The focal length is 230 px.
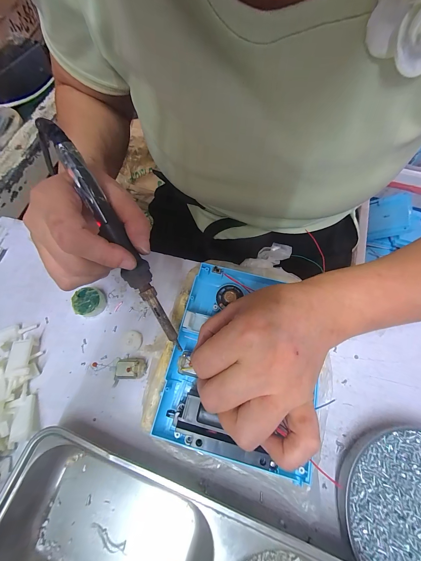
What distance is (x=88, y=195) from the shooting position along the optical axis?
16.9 centimetres

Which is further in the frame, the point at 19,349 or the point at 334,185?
the point at 19,349

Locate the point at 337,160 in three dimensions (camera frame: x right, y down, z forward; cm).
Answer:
(10.1, -9.6, 18.3)

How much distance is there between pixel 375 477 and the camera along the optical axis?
0.202 metres

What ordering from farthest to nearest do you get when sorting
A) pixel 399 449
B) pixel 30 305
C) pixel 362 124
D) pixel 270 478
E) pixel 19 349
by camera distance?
pixel 30 305
pixel 19 349
pixel 399 449
pixel 270 478
pixel 362 124

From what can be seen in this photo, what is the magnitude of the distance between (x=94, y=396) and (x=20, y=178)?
1.125 feet

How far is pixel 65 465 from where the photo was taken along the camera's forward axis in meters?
0.208

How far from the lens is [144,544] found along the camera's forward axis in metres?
0.191

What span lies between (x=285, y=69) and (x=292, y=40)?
1.3 centimetres

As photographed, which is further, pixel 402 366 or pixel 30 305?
pixel 30 305

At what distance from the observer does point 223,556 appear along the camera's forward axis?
6.45 inches

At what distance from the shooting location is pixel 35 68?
411 mm

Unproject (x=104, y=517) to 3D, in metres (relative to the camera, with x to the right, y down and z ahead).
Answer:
(-0.092, 0.207, 0.199)

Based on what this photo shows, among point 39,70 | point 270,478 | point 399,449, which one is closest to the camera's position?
point 270,478

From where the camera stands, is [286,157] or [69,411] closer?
[286,157]

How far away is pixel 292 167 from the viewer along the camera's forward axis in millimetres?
193

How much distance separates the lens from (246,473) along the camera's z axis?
0.184 metres

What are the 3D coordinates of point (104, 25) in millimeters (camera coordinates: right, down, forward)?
(-84, -202, 181)

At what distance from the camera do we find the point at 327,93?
152 mm

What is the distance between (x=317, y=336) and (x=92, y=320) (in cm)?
23.7

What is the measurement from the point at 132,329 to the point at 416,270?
0.897ft

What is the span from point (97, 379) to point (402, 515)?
0.300 meters

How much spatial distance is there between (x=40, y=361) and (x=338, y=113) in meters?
0.352
